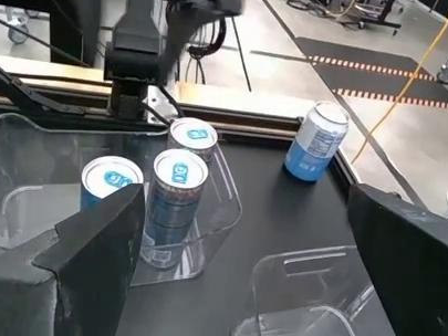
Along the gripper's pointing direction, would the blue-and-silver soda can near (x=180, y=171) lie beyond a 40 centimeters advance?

No.

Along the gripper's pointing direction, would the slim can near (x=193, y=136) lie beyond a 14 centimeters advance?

Yes.

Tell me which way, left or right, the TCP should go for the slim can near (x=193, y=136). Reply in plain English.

My answer: left.

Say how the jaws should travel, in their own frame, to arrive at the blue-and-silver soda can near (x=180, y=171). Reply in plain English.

The gripper should go 4.0 centimeters left, 9.3 centimeters down and 21.3 centimeters forward.

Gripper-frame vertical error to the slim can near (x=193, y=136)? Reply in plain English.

The gripper's vertical error to the slim can near (x=193, y=136), expressed in its own frame, is 7.7 centimeters down.

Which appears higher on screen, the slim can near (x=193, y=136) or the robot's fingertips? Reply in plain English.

The slim can near (x=193, y=136) is higher in the photo.

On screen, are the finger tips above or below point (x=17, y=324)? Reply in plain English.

The finger tips appear above point (x=17, y=324) in the photo.

